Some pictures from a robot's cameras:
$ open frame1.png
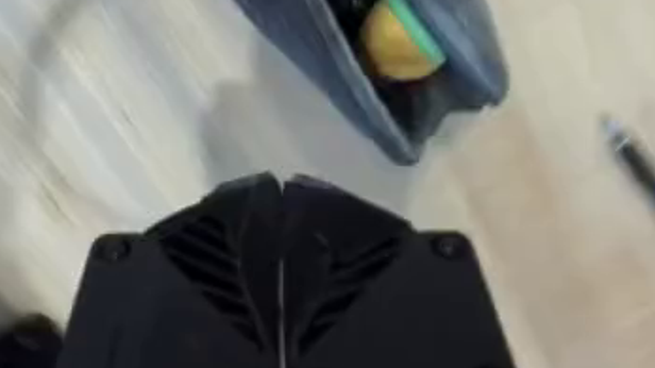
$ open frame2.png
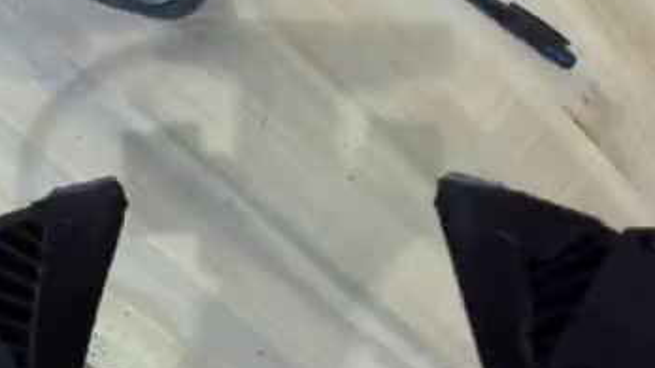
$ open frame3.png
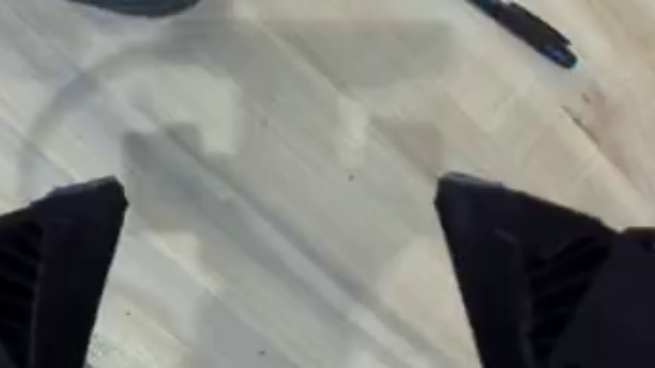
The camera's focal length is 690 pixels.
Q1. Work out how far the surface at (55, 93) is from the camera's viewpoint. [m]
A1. 0.381 metres

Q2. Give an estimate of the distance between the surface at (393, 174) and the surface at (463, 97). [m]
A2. 0.064 metres

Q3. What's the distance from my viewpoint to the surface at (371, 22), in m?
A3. 0.408 metres

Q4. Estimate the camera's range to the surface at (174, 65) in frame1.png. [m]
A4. 0.348 metres

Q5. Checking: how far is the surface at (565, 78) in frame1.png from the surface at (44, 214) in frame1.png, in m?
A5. 0.291 metres

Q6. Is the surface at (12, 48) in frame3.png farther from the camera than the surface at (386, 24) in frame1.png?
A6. yes

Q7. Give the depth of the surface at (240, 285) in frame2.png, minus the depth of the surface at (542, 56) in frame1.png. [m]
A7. 0.068 metres

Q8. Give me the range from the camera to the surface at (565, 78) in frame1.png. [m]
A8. 0.373 metres

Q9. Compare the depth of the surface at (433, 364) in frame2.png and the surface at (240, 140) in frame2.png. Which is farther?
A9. the surface at (433, 364) in frame2.png

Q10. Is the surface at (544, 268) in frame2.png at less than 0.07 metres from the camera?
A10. no

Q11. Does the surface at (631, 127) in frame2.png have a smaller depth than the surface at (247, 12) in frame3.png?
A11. no

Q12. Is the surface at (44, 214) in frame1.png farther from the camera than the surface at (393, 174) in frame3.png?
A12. no

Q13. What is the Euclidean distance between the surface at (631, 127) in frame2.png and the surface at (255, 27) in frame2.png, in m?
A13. 0.252 metres

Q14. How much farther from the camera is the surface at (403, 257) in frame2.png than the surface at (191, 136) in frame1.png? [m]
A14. 0.088 metres

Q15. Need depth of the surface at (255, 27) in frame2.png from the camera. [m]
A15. 0.395 metres

